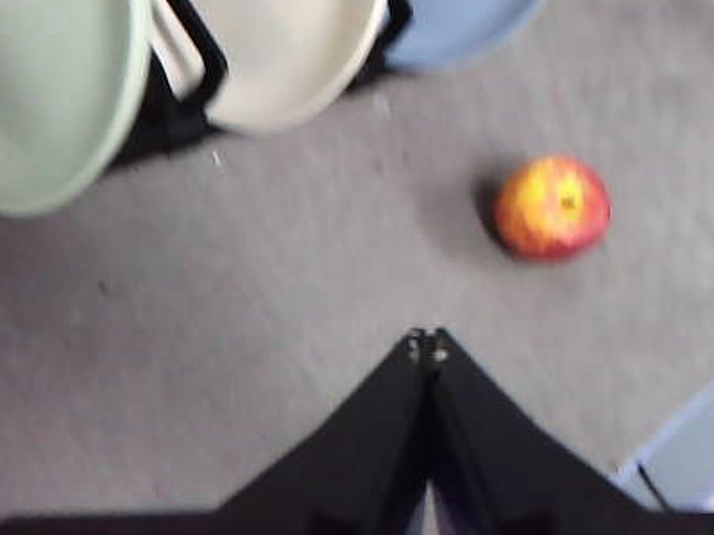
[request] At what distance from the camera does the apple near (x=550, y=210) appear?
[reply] In this image, the depth of the apple near (x=550, y=210) is roughly 51.5 cm.
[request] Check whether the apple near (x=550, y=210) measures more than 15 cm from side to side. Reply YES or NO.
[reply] NO
